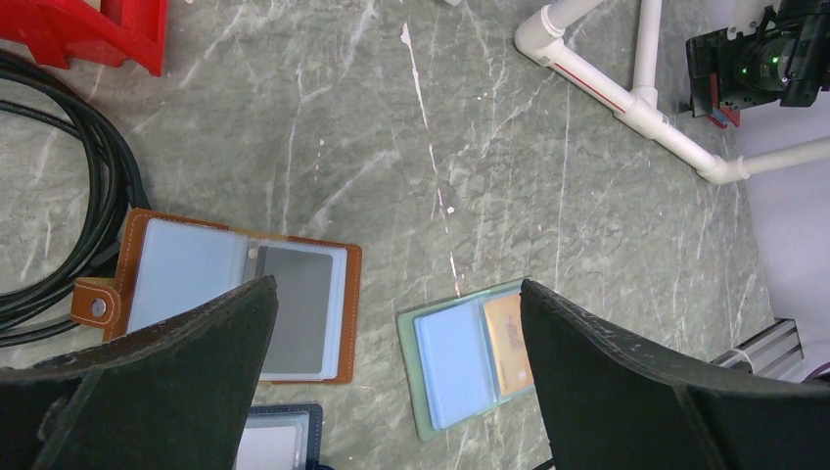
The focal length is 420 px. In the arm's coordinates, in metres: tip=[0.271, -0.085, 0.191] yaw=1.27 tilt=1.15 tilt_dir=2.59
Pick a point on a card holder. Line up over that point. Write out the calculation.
Card holder: at (468, 337)
Where the gripper would land: (287, 302)
Error right in the image ≈ 0.158 m
Error up in the image ≈ -0.023 m
Image right, in the arm's axes = (cos(yaw), sin(yaw)) = (cos(1.27), sin(1.27)) = (0.296, 0.955)
Image up, in the arm's axes = (-sin(yaw), cos(yaw)) = (-0.955, 0.296)
Move = error right × image right + error up × image up = 0.158 × (0.296, 0.955) + (-0.023) × (-0.955, 0.296) = (0.069, 0.144) m
Goal = tip + move = (0.271, -0.085) + (0.069, 0.144) = (0.340, 0.059) m
Distance to move = √(0.069² + 0.144²) = 0.160 m
Lined up before moving (within 0.02 m)? 0.160 ≥ 0.02, so no
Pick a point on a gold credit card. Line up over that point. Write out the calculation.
Gold credit card: at (502, 313)
Where the gripper would land: (287, 302)
Error right in the image ≈ 0.197 m
Error up in the image ≈ -0.003 m
Image right, in the arm's axes = (cos(yaw), sin(yaw)) = (cos(1.27), sin(1.27)) = (0.296, 0.955)
Image up, in the arm's axes = (-sin(yaw), cos(yaw)) = (-0.955, 0.296)
Move = error right × image right + error up × image up = 0.197 × (0.296, 0.955) + (-0.003) × (-0.955, 0.296) = (0.061, 0.187) m
Goal = tip + move = (0.271, -0.085) + (0.061, 0.187) = (0.332, 0.102) m
Distance to move = √(0.061² + 0.187²) = 0.197 m
Lined up before moving (within 0.02 m)? 0.197 ≥ 0.02, so no
